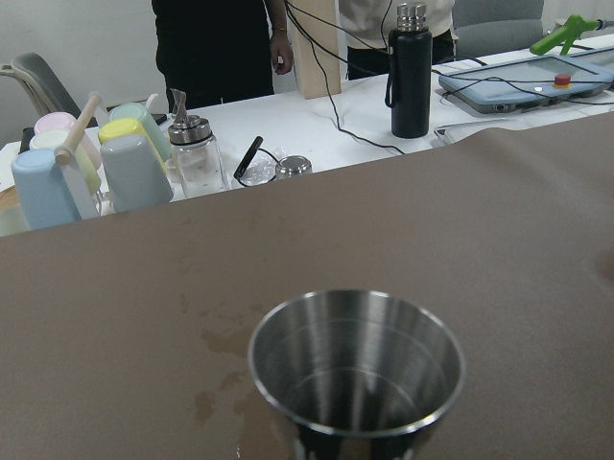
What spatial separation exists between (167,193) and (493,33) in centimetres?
205.9

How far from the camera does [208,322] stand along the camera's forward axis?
34.7 centimetres

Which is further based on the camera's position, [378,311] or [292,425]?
[378,311]

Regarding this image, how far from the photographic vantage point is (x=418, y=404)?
0.633ft

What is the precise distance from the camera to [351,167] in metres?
0.54

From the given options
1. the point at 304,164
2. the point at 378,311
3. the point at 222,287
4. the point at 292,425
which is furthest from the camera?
the point at 304,164

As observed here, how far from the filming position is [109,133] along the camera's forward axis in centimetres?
57.1

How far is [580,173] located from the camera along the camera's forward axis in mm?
467

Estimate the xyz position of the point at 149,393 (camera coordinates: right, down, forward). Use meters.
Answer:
(-0.106, 0.108, 0.298)

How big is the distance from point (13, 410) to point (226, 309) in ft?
0.52

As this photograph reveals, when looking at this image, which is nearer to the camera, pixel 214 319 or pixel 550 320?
pixel 550 320

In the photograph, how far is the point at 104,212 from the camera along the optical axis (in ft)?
1.82

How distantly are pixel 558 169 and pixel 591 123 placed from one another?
14.7cm

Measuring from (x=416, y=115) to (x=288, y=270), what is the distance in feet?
1.78

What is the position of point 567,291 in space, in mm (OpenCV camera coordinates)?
(194, 44, 332)

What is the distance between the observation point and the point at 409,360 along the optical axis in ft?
0.65

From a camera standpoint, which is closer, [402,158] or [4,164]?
[402,158]

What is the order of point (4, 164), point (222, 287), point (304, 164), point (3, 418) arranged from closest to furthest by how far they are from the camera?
point (3, 418) → point (222, 287) → point (304, 164) → point (4, 164)

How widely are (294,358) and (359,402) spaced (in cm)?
3.9

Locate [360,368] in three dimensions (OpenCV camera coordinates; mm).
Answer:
(25, 64, 210)

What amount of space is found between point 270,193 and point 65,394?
285 mm

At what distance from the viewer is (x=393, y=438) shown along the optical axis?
0.472 feet

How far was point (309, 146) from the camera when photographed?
865 mm
